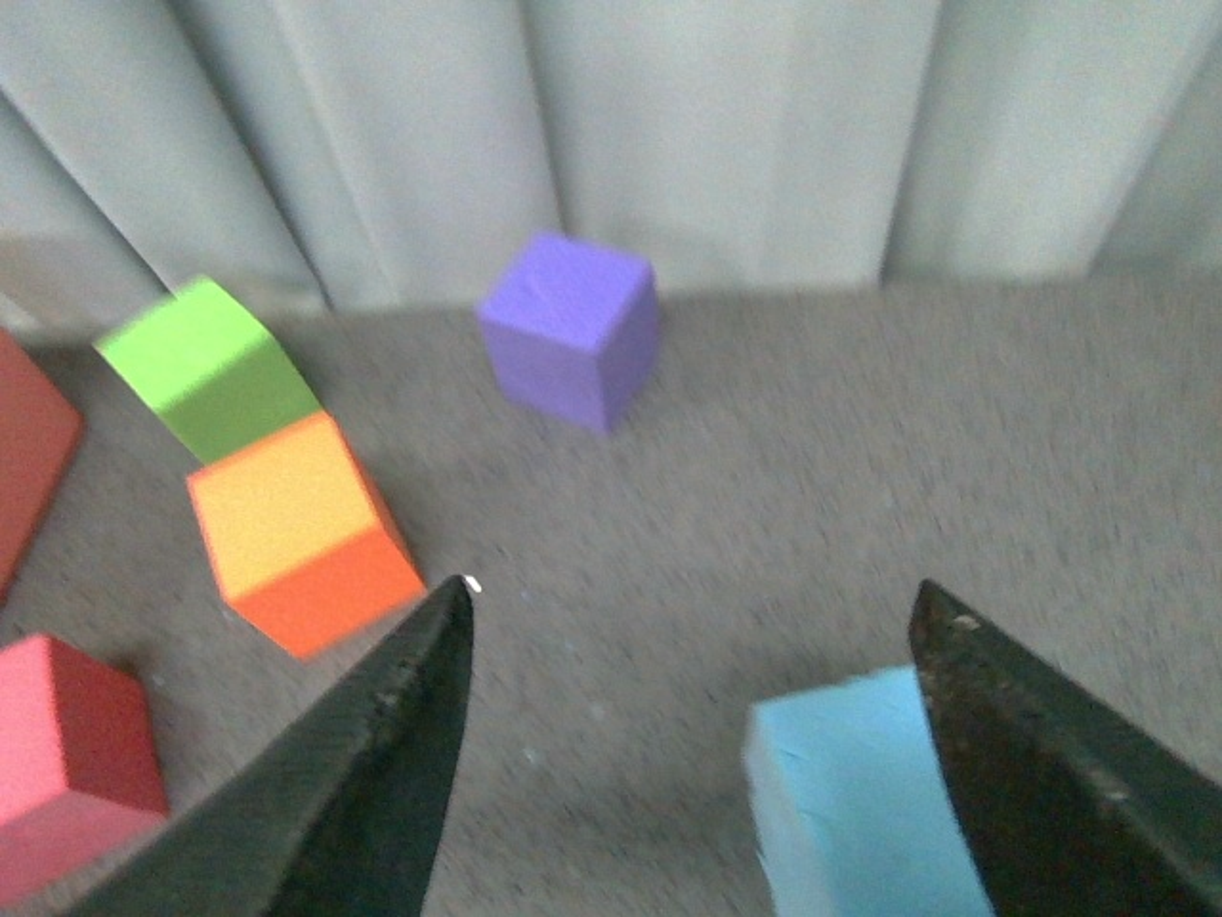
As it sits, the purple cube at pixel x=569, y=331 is 0.062 meters tall.
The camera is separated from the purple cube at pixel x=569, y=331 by 0.333 meters.
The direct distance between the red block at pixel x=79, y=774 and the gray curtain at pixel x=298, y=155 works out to 0.284 meters.
